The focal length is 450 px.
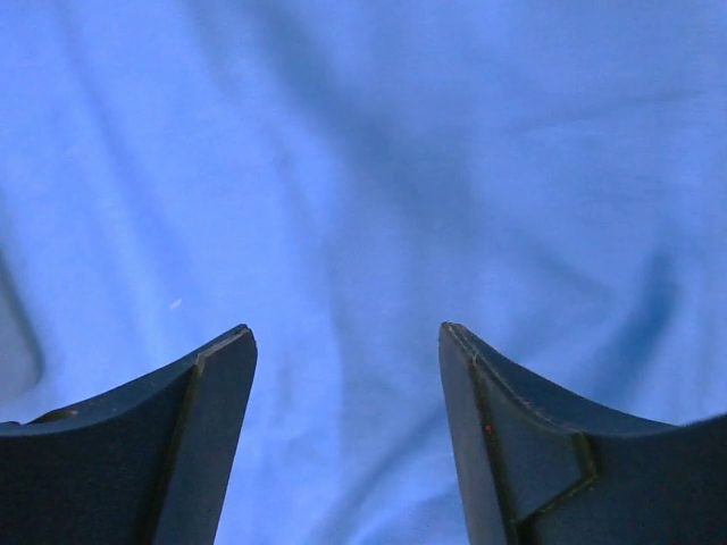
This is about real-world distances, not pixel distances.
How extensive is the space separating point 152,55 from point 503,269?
191 mm

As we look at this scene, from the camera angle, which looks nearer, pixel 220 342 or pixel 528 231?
pixel 220 342

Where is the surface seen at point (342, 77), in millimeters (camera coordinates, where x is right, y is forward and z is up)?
(-11, 193, 88)

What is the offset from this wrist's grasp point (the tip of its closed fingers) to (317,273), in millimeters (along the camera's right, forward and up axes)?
(-18, 74, 21)

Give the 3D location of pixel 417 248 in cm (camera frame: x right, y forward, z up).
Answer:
(2.3, 20.8, 1.4)

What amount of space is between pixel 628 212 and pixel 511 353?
0.262ft

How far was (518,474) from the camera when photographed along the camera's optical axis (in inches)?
2.93

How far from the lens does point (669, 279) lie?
0.613 ft

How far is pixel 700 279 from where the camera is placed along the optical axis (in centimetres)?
18.5

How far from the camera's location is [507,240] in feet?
0.646

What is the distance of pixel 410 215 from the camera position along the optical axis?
0.671 feet

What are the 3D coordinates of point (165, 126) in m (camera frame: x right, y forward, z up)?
(-0.099, 0.216, 0.074)

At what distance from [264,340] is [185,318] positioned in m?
0.048

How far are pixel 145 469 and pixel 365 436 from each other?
0.600 ft

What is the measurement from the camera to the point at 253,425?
26.1 cm

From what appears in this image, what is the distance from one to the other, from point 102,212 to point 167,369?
18.2 centimetres

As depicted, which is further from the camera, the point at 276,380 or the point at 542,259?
the point at 276,380

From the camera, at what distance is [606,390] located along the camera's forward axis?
0.207 m

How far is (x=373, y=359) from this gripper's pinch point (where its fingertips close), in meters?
0.085

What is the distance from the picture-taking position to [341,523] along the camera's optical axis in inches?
10.58

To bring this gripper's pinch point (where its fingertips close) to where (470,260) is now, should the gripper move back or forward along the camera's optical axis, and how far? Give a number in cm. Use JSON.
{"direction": "forward", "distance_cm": 5.5}

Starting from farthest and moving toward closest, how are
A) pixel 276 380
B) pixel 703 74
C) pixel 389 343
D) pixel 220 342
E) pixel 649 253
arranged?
pixel 276 380 → pixel 389 343 → pixel 649 253 → pixel 703 74 → pixel 220 342

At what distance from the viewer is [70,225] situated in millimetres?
251

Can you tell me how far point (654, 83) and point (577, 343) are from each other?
111mm

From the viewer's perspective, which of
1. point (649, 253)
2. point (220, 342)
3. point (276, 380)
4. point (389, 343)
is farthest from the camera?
point (276, 380)

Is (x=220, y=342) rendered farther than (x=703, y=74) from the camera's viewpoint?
No

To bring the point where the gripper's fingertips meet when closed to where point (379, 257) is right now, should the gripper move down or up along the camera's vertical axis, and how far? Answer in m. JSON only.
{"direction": "up", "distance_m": 0.029}
